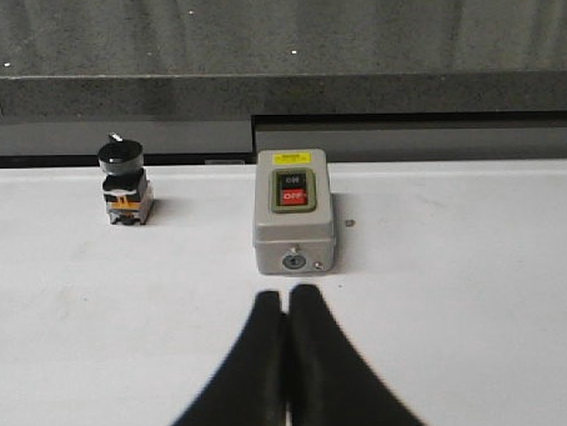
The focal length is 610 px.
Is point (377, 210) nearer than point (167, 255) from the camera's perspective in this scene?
No

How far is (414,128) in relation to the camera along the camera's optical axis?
562 mm

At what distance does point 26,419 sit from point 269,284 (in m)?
0.17

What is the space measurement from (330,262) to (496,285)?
4.68 inches

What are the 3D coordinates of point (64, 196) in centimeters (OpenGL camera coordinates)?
(-19.3, 1.5, -54.4)

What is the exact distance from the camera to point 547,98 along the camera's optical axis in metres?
0.53

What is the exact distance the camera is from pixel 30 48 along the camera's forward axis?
57.4 cm

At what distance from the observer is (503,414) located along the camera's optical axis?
0.36 metres

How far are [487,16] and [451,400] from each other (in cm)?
41.0

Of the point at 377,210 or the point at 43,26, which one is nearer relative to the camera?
the point at 377,210

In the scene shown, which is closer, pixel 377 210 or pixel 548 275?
pixel 548 275

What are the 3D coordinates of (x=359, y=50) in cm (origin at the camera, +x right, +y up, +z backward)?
(7.0, 14.9, -55.7)

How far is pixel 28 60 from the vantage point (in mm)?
550

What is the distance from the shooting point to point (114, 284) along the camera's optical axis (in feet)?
1.50

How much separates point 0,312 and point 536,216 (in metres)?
0.41

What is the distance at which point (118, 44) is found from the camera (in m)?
0.58

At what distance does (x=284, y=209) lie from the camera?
0.44 meters

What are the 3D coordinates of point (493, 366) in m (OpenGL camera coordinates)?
(0.129, -0.094, -0.389)

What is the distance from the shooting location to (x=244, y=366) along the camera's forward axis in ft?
0.28

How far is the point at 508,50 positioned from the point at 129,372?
414 mm

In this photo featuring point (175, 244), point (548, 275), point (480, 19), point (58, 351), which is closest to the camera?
point (58, 351)

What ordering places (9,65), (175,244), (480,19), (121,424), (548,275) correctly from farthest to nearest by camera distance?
(480,19) > (9,65) > (175,244) > (548,275) > (121,424)

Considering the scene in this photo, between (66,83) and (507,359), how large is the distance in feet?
1.32
